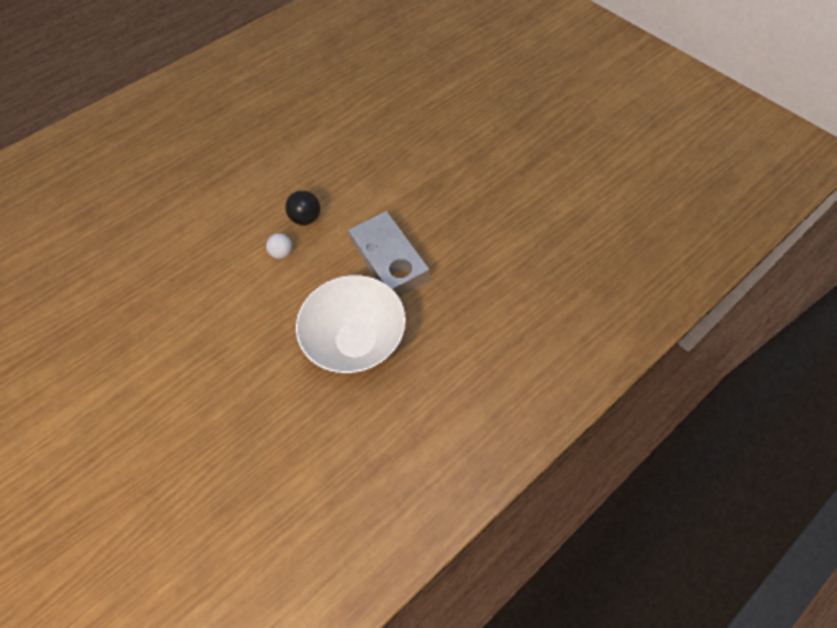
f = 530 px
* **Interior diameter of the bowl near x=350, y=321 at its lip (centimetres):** 15
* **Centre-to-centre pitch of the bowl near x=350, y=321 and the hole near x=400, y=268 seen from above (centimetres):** 12
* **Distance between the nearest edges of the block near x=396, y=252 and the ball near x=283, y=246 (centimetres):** 9
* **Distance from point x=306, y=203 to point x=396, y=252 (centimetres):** 17
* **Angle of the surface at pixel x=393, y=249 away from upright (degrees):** 90
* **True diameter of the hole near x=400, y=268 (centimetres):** 3
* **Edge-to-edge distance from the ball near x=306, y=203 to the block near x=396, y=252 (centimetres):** 6
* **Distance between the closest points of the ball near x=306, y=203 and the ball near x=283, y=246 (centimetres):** 3
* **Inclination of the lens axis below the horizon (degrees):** 61
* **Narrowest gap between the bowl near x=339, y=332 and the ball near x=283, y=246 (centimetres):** 11
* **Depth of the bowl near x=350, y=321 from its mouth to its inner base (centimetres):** 5
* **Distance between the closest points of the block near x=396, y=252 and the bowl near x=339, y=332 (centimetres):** 2
